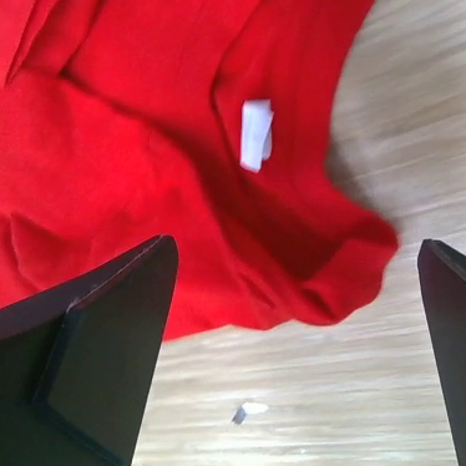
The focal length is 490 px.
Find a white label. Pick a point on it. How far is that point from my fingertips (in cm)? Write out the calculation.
Where the fingertips would meet: at (294, 247), depth ≈ 14.9 cm
White label: at (257, 132), depth ≈ 20.6 cm
Ahead = object depth − fingertip depth = 20.6 − 14.9 = 5.7 cm
Right of the fingertips ≈ -1.7 cm
Down from the fingertips ≈ -4.2 cm
Straight-line distance = √(ahead² + right² + down²) = √(5.7² + (-1.7)² + (-4.2)²) = 7.3 cm
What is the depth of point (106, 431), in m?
0.099
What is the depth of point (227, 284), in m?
0.230
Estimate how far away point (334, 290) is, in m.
0.200
